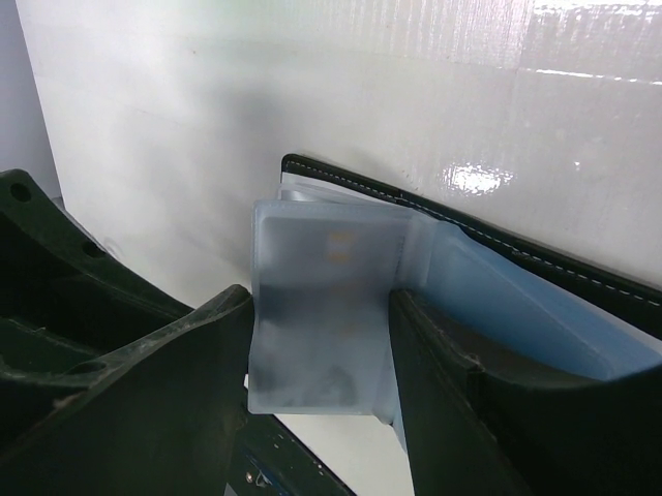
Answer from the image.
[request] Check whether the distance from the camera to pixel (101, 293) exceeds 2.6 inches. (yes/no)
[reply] Yes
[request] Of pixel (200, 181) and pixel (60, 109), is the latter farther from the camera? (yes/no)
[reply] Yes
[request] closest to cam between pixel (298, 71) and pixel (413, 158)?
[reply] Pixel (413, 158)
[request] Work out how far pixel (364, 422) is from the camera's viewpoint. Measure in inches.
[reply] Approx. 7.6 inches
